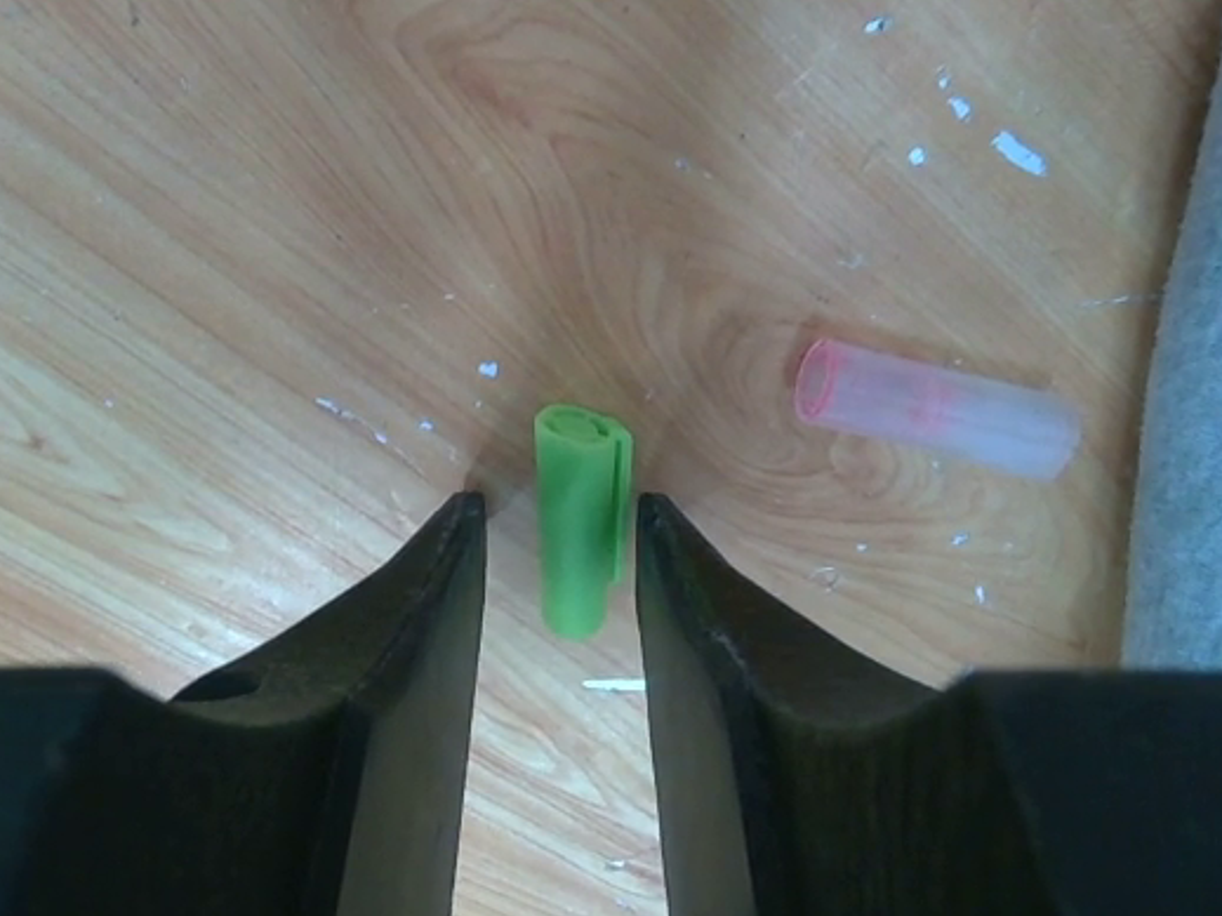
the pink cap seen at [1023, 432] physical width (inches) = 0.4
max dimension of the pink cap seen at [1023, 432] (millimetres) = 40
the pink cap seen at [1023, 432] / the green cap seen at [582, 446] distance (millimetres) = 63
